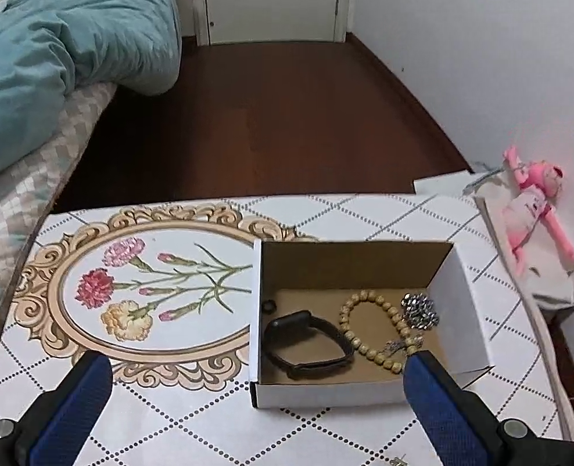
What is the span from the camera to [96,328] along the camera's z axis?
0.963 feet

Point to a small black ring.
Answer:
(268, 306)

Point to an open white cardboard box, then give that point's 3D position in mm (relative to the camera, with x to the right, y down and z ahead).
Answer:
(462,313), at (148, 65, 270)

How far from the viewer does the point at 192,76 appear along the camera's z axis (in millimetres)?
1600

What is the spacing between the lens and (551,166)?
66.0 centimetres

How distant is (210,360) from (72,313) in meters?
0.150

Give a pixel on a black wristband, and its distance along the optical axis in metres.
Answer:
[304,342], 0.297 metres

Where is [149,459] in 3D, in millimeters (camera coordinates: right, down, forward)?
(-104, 176, 222)

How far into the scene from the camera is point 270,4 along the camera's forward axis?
178.0 cm

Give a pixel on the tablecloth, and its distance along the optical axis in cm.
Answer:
(194,463), 22.5 cm

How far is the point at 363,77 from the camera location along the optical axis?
5.438ft

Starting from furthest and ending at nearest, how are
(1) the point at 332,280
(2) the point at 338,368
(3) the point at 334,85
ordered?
(3) the point at 334,85 > (1) the point at 332,280 > (2) the point at 338,368

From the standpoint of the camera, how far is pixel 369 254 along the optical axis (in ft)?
0.983

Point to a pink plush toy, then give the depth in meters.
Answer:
(534, 209), 0.685 meters

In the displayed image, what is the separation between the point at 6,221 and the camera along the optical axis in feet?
1.171

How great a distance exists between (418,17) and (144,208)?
137.2cm

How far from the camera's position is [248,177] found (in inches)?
43.41

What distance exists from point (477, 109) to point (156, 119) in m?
1.184

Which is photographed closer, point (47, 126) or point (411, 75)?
point (47, 126)

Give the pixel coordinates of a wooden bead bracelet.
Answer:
(369, 325)

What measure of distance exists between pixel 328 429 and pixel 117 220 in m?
0.315

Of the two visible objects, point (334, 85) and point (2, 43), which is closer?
point (2, 43)

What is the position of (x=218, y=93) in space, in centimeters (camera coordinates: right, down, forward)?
(-29.0, -61.6, 147.3)
